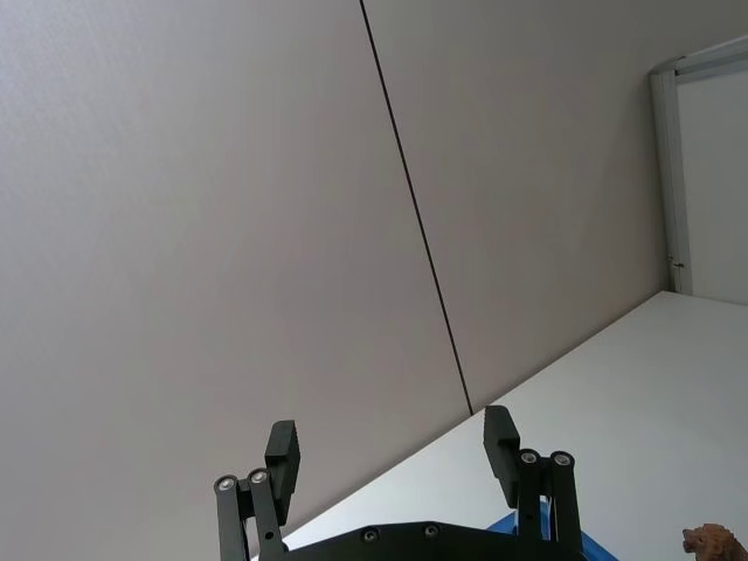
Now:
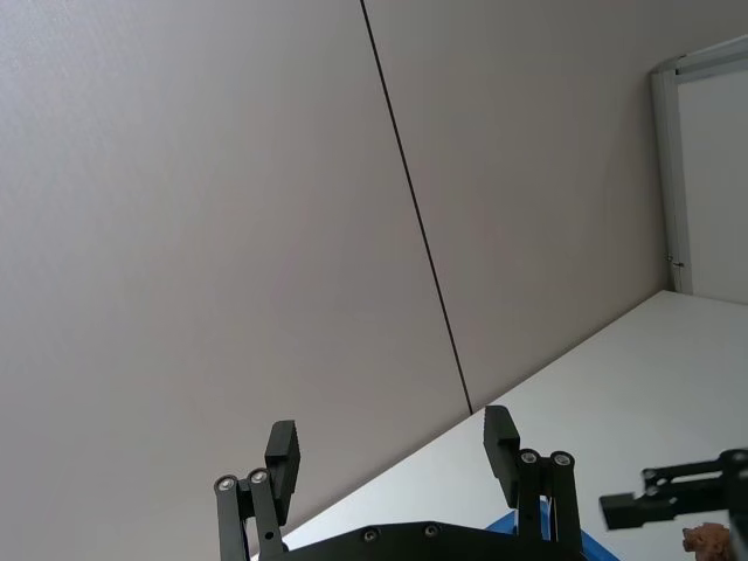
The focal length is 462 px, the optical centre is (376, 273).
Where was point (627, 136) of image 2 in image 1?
[626, 137]
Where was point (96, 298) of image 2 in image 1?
[97, 299]
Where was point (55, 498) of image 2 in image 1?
[56, 499]
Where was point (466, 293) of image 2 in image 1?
[467, 294]
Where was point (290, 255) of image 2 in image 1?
[290, 256]
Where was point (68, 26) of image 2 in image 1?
[69, 28]
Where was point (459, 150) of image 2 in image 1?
[459, 151]
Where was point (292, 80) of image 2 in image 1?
[293, 81]
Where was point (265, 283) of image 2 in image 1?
[266, 284]
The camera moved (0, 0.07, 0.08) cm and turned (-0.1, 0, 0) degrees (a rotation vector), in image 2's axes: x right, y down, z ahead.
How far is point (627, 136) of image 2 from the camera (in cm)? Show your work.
In image 1: (626, 137)
Lens distortion: small
Corrected for the turn = (626, 137) rotated by (0.1, 0, 0) degrees = (626, 136)
Disparity in x = 626 - 627 = -1 px, too small to triangulate
Estimated depth ≈ 67.1 cm
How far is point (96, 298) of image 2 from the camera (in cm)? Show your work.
In image 1: (97, 299)
Lens distortion: small
Corrected for the turn = (97, 299) rotated by (0.1, 0, 0) degrees = (97, 298)
Disparity in x = 97 - 96 = 1 px, too small to triangulate
Estimated depth ≈ 40.4 cm
